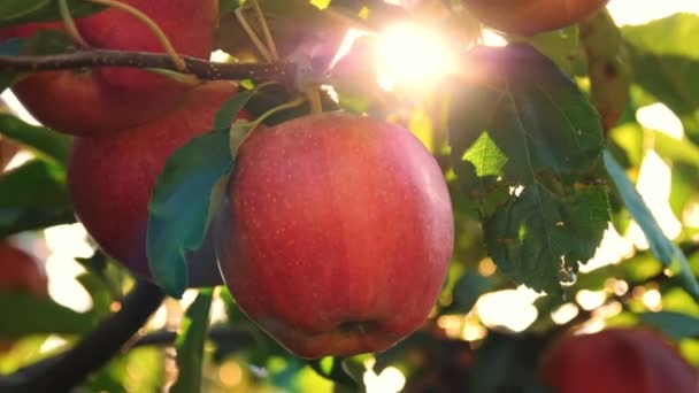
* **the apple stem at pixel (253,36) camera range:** 57 cm
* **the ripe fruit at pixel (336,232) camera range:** 52 cm
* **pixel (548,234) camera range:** 60 cm
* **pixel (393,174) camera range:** 53 cm
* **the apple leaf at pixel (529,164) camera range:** 60 cm
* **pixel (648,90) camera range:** 71 cm
